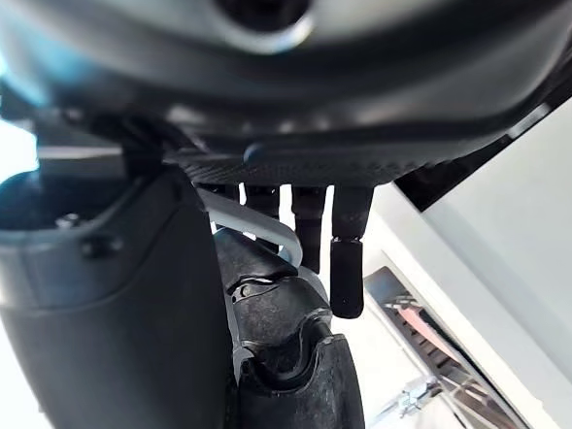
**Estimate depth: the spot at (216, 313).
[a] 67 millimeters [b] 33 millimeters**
[a]

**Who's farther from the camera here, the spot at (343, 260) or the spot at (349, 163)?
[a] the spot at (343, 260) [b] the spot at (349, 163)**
[a]

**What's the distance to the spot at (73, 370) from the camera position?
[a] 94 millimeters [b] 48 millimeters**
[b]

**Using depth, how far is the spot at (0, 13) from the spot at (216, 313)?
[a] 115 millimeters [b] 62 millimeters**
[b]

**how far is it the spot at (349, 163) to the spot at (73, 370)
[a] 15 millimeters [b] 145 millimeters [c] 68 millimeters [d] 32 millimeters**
[c]

